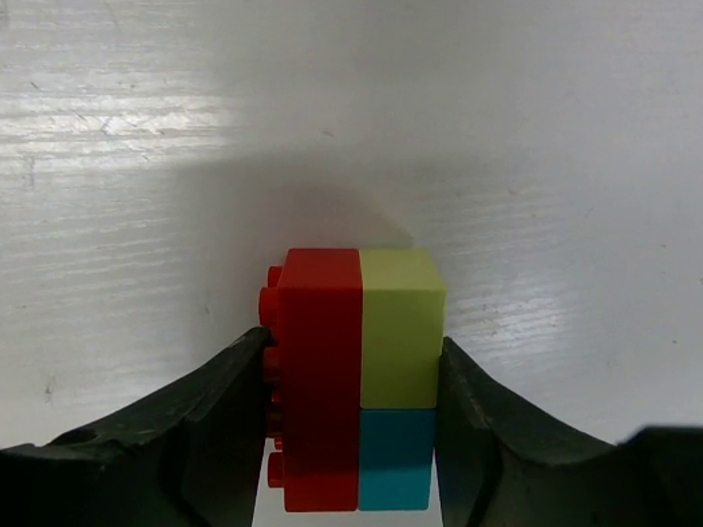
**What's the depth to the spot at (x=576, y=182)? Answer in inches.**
6.1 in.

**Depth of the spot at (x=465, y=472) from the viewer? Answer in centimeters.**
8.8 cm.

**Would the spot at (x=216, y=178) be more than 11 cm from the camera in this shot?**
Yep.

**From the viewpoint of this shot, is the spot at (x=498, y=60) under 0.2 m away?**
Yep.

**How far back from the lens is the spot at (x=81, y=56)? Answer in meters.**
0.128 m.

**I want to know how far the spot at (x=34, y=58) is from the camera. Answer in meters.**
0.126 m.

